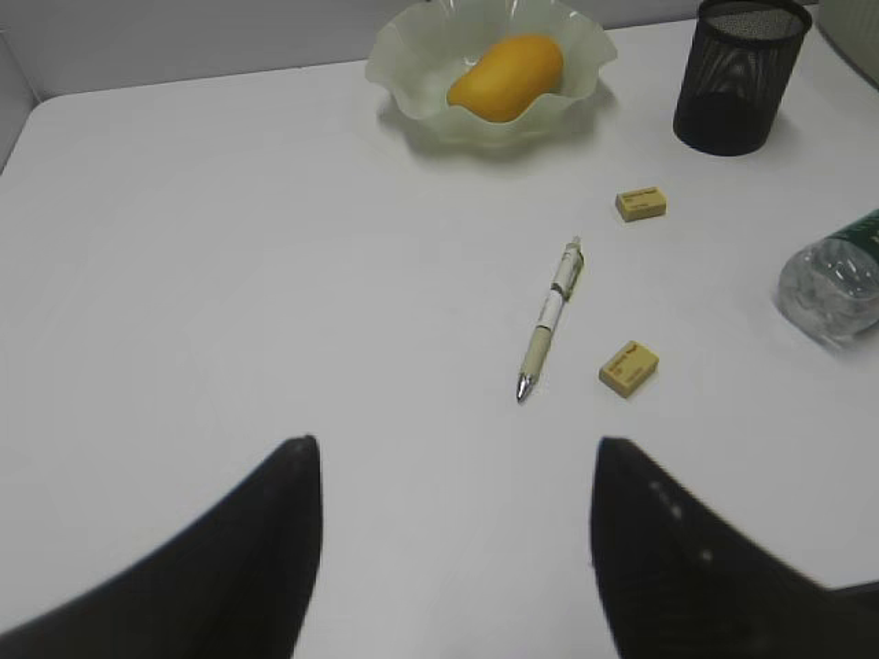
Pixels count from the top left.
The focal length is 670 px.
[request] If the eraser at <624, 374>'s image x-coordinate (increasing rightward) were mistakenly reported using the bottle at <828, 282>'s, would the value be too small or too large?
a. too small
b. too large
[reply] b
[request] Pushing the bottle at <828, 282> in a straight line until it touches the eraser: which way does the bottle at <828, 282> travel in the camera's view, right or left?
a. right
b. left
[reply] b
